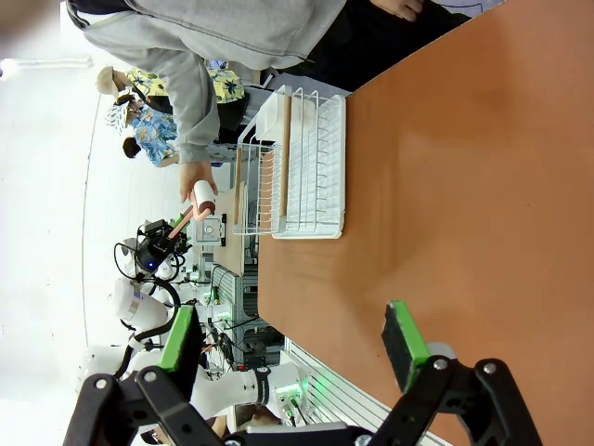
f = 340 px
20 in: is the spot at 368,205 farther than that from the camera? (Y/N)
Y
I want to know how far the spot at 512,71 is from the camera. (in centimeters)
32.7
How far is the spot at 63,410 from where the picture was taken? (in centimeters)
280.5
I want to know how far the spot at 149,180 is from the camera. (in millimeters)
3465
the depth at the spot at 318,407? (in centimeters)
86.9
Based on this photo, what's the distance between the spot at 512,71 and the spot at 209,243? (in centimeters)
230.4
